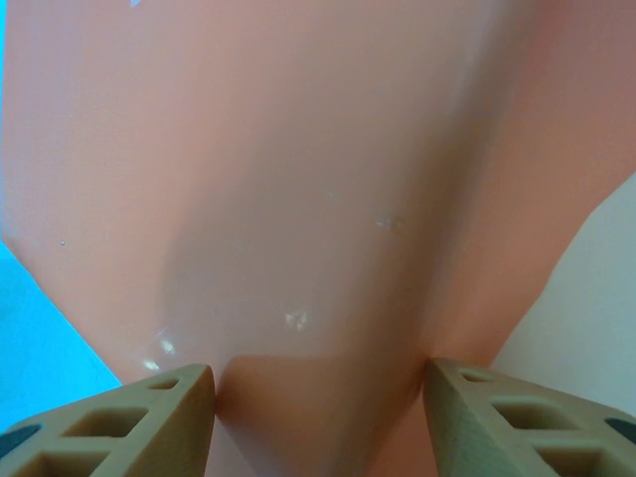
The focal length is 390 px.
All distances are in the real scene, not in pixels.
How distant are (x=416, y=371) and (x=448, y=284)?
0.022 m

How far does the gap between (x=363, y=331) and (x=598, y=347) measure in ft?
0.221

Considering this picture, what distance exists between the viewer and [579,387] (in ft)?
0.339

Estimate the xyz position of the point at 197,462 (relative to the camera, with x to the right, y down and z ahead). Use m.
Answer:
(-0.024, 0.047, 0.080)

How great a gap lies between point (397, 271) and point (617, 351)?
6.7cm

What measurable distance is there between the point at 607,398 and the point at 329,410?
0.244ft

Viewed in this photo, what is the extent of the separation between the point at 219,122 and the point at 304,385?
0.072 metres

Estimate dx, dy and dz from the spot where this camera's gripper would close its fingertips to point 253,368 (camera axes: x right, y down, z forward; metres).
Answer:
(-0.015, -0.002, 0.000)

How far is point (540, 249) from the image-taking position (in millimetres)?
97

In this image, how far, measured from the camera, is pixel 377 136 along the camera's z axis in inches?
3.33

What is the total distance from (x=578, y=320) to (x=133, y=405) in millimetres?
111

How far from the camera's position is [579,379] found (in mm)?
104

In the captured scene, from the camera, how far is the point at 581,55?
0.270 ft

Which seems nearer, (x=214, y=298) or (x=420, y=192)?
(x=420, y=192)

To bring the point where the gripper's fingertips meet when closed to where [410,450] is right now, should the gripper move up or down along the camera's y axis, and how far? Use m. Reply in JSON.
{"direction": "down", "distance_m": 0.018}

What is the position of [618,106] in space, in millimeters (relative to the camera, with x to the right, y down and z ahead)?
(69, -29, 86)

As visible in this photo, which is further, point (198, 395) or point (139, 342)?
point (139, 342)

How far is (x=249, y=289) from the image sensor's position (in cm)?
9.7

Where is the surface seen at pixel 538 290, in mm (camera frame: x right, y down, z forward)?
(60, 15, 103)

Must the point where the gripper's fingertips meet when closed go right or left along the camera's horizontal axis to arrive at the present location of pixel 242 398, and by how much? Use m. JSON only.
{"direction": "left", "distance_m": 0.018}

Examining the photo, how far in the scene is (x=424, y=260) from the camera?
0.084 metres

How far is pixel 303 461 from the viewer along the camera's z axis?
89mm

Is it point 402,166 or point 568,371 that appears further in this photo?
point 568,371

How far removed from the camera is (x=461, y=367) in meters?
0.084

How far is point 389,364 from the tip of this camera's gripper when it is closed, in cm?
1.8
